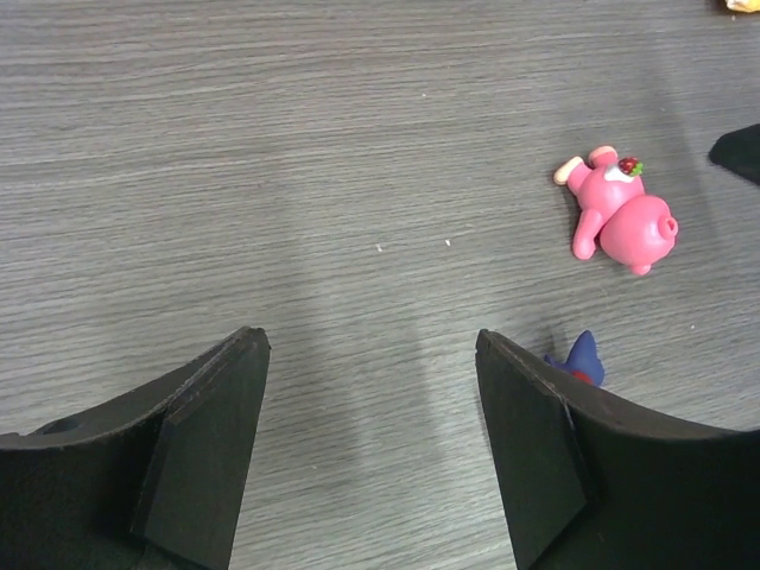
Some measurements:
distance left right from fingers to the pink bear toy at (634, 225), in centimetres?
12.5 centimetres right.
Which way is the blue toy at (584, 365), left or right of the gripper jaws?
I'd say right.
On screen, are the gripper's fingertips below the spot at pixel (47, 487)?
No.
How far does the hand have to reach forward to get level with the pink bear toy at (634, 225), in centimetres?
Looks like 8.1 centimetres.
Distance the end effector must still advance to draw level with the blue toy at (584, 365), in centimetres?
About 2.2 centimetres, forward only.
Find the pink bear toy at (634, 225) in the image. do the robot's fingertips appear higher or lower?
The robot's fingertips are lower in the image.
